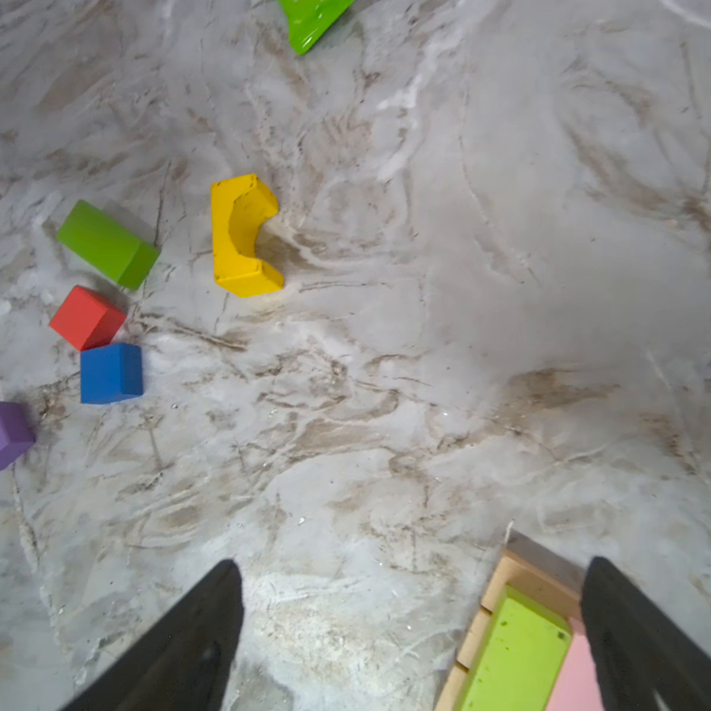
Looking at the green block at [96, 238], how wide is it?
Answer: 1.1 inches
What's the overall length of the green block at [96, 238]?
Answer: 2.5 inches
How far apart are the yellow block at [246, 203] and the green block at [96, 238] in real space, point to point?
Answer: 4.2 inches
